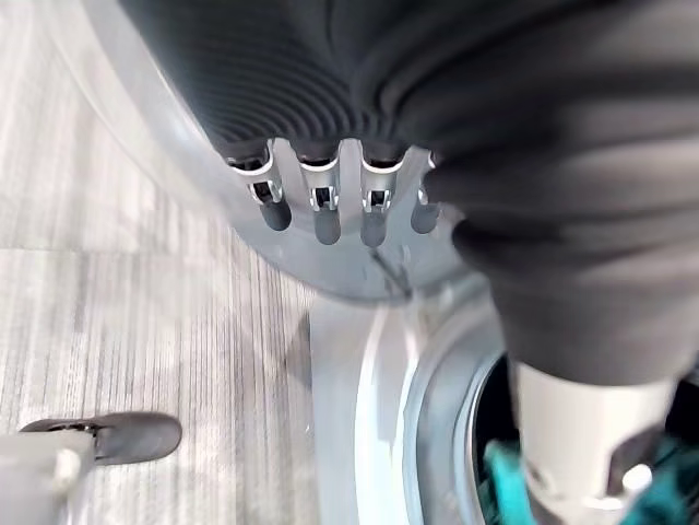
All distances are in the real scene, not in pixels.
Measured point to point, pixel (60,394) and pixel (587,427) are 0.586 m apart.
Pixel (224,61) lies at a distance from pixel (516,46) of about 0.058 m.
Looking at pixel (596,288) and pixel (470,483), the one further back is pixel (470,483).
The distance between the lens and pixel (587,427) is 0.065 m.
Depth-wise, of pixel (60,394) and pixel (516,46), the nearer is pixel (516,46).
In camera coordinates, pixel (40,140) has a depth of 0.520 m.
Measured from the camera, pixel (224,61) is 0.072 m away.
